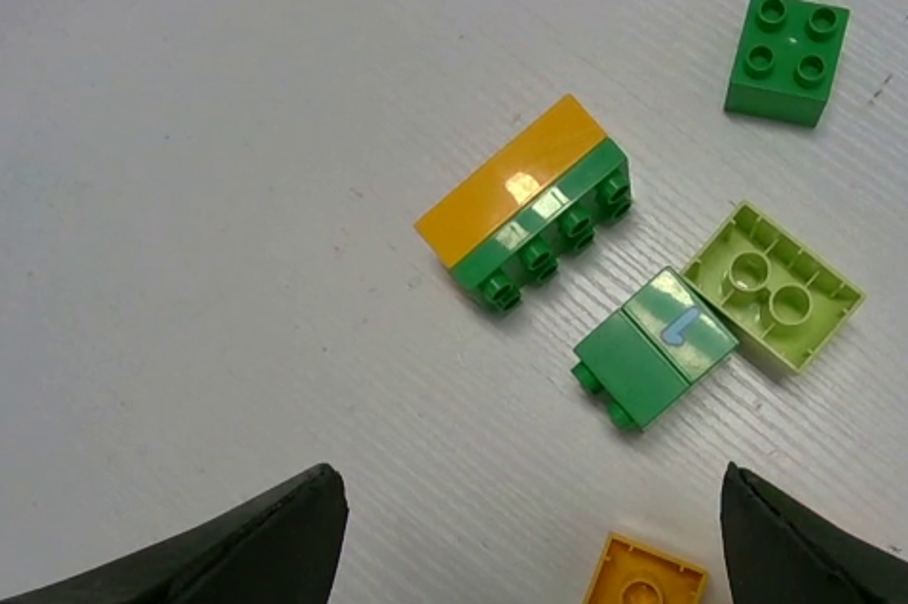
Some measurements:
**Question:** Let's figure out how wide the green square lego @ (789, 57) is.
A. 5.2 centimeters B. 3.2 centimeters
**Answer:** B

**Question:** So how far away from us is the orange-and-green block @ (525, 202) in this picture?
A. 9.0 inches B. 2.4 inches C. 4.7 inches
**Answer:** A

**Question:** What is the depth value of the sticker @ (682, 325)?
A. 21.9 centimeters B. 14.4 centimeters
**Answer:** A

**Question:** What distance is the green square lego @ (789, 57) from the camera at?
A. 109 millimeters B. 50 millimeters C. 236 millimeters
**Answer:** C

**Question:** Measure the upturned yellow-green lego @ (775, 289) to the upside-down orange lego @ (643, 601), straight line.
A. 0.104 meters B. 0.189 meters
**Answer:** A

